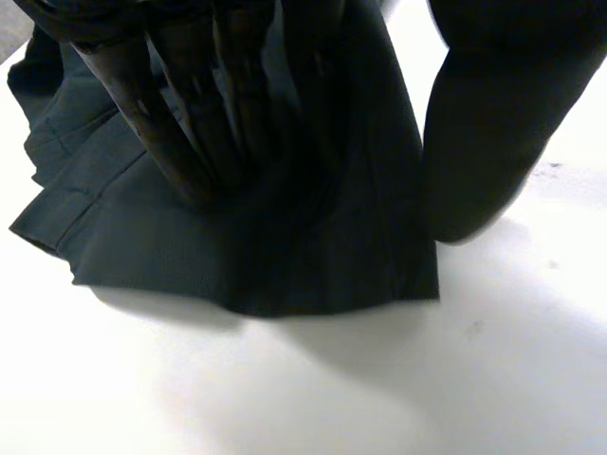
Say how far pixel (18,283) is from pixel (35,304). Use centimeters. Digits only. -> 3.4
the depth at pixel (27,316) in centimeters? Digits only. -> 32.3
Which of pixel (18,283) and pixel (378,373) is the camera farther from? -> pixel (18,283)
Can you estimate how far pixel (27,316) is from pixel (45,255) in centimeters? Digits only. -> 6.0
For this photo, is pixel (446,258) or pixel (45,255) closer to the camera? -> pixel (446,258)
